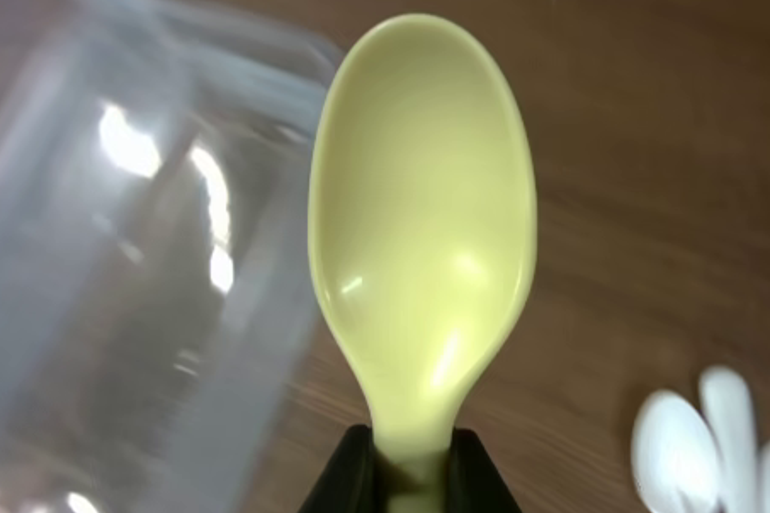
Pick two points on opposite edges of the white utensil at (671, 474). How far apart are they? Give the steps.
True size ≈ 3.6 cm
Edge pixels: (634, 474), (718, 474)
Size in the image = 718 − 634 = 84 px
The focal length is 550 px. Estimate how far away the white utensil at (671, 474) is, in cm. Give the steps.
Depth = focal length × true size ÷ size in the image = 550 × 3.6 ÷ 84 = 23.6 cm
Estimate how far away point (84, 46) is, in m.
0.371
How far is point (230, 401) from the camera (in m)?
0.300
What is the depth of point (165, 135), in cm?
34.4
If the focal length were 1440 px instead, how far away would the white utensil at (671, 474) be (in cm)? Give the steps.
Depth = focal length × true size ÷ size in the image = 1440 × 3.6 ÷ 84 = 61.7 cm
